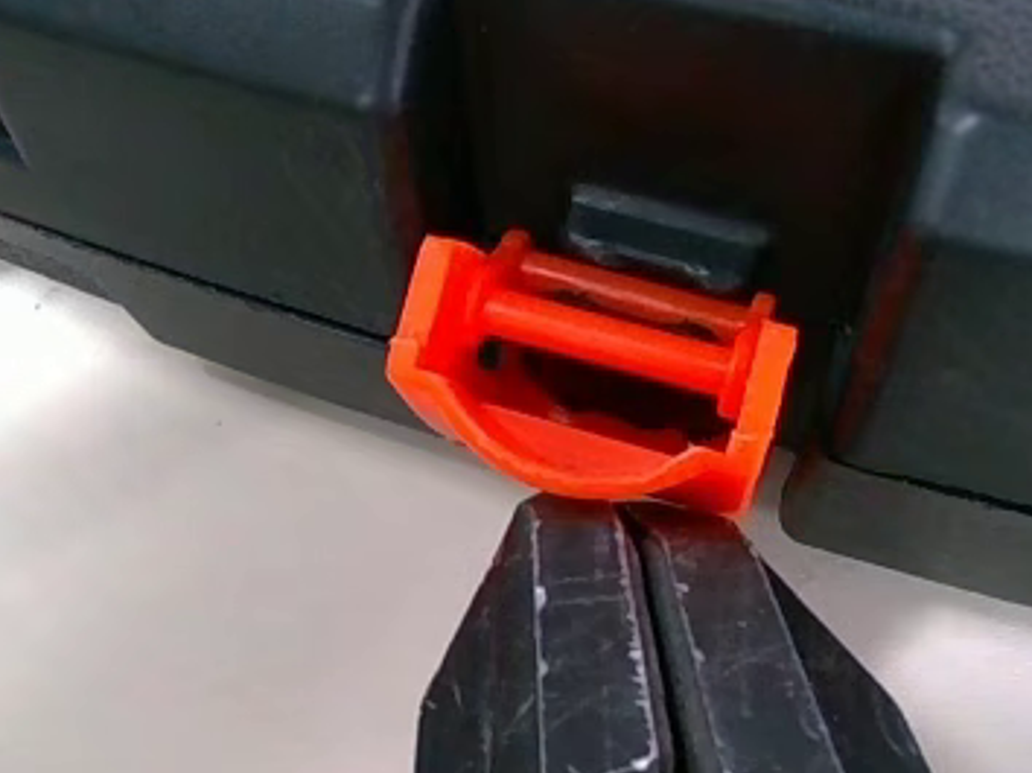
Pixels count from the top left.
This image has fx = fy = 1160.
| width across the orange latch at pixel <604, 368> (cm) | 1.7 |
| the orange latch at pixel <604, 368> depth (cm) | 8.6 |
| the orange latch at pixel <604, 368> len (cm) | 2.7 |
